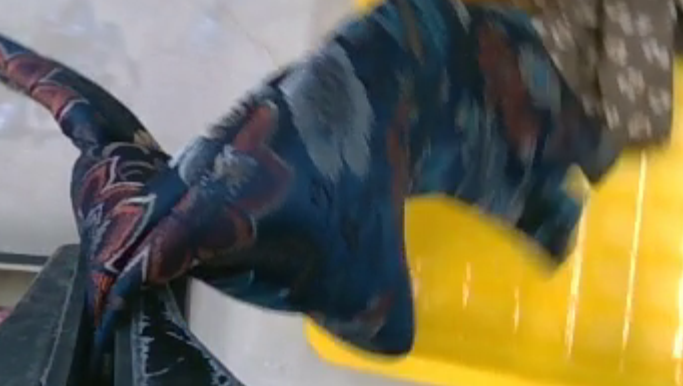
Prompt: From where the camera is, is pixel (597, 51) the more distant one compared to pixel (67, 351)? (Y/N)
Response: Y

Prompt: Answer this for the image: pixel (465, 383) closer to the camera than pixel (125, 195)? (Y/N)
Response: N

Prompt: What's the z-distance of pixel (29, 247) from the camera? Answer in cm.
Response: roughly 48.4 cm

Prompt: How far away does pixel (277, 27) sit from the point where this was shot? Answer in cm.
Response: roughly 49.4 cm

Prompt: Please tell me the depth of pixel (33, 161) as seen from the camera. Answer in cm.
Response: roughly 49.0 cm

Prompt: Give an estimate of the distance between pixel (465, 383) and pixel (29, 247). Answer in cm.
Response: roughly 25.0 cm

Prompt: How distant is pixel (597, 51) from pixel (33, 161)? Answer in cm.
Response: roughly 31.3 cm

